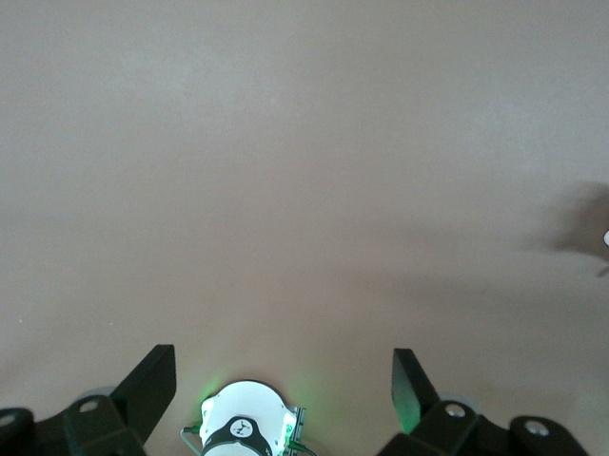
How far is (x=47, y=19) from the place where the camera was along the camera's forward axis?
0.564m

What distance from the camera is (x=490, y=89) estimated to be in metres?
0.550

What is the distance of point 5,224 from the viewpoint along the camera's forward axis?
647 millimetres

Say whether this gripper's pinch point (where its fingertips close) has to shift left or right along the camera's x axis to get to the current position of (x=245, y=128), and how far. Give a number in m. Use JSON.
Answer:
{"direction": "left", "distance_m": 0.089}

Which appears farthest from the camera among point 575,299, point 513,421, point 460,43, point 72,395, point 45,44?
point 72,395

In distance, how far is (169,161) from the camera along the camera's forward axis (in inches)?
23.78

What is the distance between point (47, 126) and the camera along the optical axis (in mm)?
603

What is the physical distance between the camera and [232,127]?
0.586 metres

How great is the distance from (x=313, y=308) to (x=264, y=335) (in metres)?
0.106

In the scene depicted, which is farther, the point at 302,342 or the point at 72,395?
the point at 72,395

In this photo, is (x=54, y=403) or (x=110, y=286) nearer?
(x=110, y=286)

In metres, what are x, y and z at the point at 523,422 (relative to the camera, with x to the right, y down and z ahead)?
(0.059, 0.052, 0.100)

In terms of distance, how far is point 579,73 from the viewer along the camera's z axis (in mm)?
538

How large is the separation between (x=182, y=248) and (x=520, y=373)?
0.642 m

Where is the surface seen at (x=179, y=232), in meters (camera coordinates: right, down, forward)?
(-0.220, 0.000, 0.632)

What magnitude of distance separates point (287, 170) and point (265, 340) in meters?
0.310

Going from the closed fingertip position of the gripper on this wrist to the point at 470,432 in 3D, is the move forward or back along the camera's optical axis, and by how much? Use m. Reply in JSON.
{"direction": "back", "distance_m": 0.068}

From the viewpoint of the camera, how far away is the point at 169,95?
1.902 ft

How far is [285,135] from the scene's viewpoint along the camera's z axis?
58.3 cm

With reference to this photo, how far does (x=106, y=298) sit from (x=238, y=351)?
0.261 metres

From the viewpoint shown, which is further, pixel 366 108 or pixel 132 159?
pixel 132 159

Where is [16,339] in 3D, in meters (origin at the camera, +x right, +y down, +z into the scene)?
(-0.558, 0.207, 0.702)

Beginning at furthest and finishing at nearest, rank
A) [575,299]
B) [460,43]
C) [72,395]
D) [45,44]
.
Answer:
1. [72,395]
2. [575,299]
3. [45,44]
4. [460,43]

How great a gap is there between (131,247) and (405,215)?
47.4cm

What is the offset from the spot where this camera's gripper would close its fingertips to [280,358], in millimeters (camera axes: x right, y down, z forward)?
(-40, 171, 513)

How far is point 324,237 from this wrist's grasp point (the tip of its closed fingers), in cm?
45.9

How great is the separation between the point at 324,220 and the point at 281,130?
16.1 centimetres
